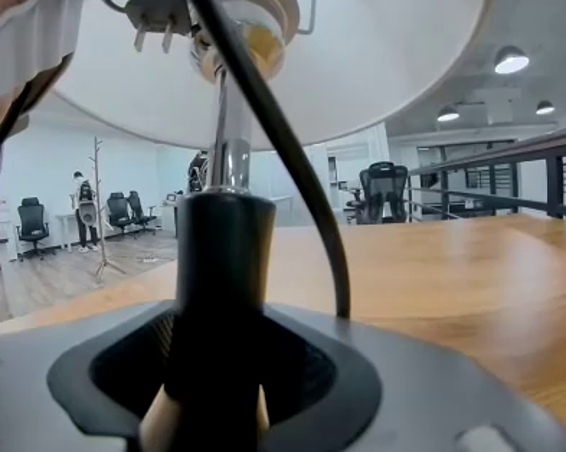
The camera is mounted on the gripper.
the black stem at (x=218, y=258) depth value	8 cm
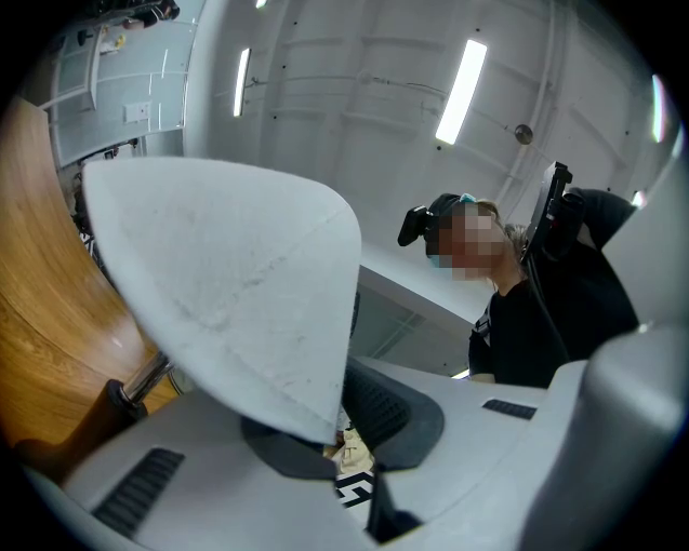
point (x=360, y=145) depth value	203 cm
